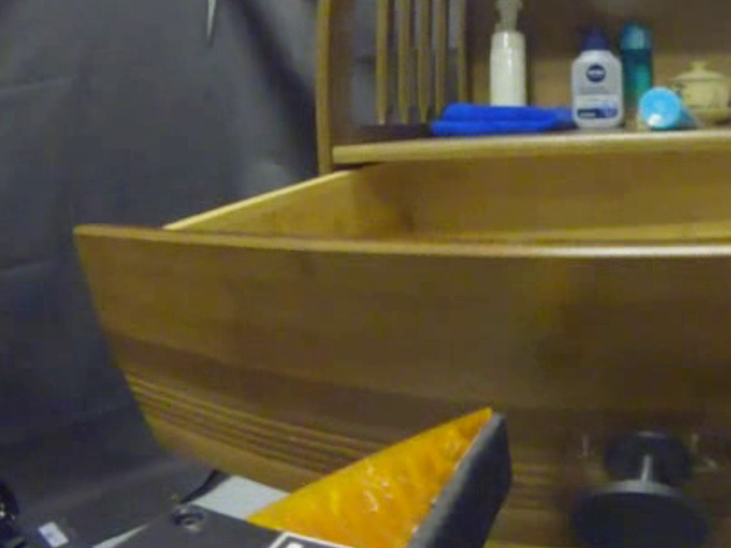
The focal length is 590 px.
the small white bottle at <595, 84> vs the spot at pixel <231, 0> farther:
The spot at pixel <231, 0>.
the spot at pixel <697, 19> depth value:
0.56 m.
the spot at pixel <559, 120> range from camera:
0.58 m.
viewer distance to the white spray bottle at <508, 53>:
0.65 m.
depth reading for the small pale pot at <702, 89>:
0.52 m.
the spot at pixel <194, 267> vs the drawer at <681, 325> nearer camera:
The drawer at <681, 325>.
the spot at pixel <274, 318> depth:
0.21 m.
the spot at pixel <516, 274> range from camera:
0.15 m.
